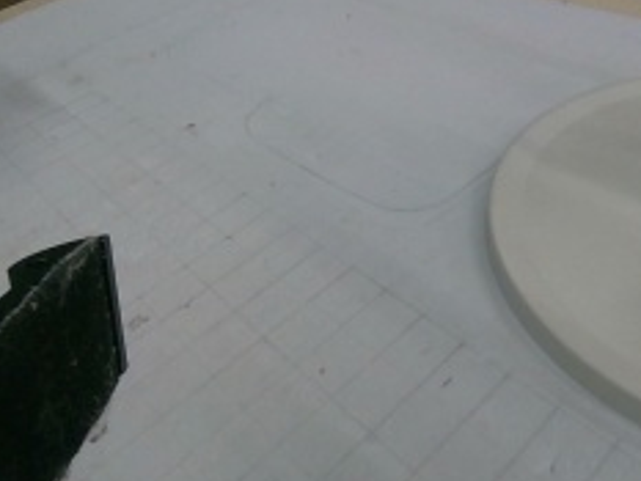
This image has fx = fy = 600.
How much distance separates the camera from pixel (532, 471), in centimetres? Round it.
The depth is 18 cm.

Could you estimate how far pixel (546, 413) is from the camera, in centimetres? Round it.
I'd estimate 19 cm.

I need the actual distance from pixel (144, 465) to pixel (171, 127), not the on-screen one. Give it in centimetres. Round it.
I get 21 cm.

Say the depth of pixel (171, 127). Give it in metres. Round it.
Depth: 0.36 m.

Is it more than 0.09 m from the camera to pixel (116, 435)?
Yes

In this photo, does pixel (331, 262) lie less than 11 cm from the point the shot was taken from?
No

